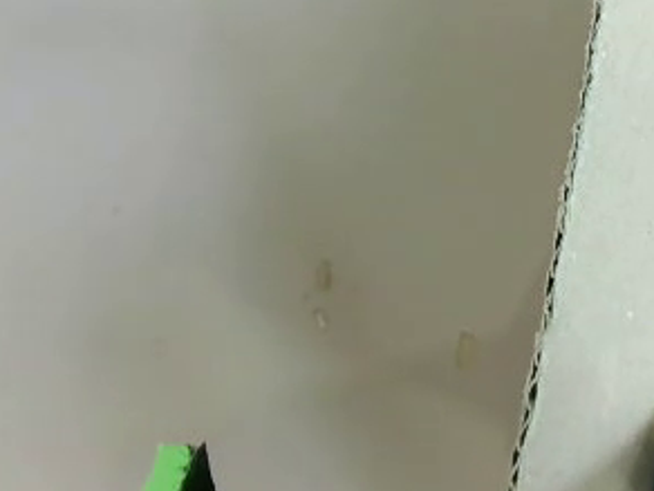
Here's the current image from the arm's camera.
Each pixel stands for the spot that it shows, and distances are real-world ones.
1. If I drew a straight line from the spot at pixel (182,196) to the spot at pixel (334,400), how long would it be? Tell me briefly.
Roughly 8.8 centimetres.
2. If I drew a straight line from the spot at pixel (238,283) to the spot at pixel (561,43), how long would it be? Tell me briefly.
Roughly 14.2 centimetres.
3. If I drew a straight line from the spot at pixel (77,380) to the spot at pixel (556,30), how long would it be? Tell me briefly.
Roughly 20.9 centimetres.
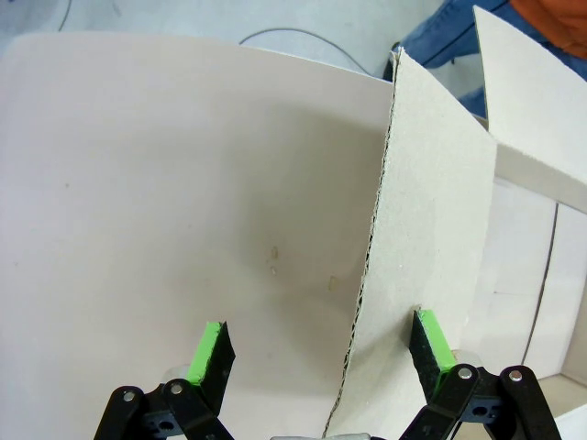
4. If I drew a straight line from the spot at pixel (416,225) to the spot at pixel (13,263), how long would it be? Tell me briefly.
Roughly 33.3 centimetres.
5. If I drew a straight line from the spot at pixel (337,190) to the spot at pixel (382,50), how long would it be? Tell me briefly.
Roughly 120.7 centimetres.
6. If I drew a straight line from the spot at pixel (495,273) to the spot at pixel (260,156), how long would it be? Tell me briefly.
Roughly 27.4 centimetres.
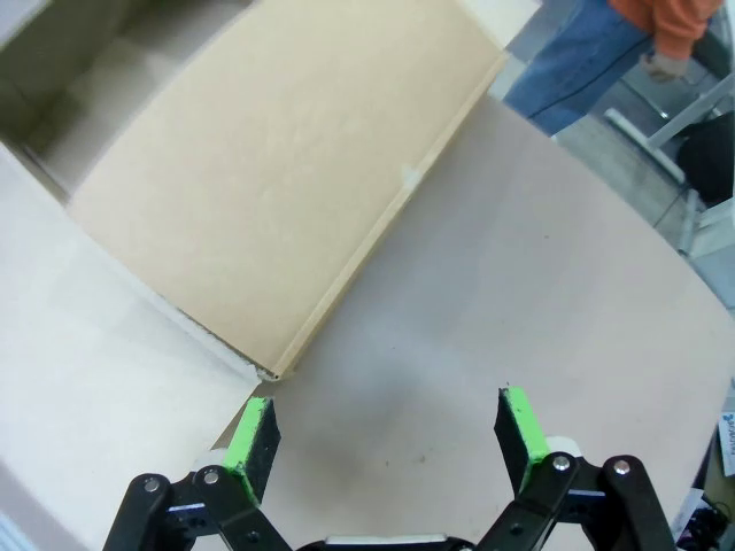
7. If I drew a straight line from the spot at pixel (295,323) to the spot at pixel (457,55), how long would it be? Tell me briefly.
Roughly 17.9 centimetres.
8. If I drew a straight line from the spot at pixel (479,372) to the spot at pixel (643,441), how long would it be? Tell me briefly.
Roughly 18.9 centimetres.
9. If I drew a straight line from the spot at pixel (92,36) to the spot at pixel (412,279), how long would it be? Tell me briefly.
Roughly 38.2 centimetres.
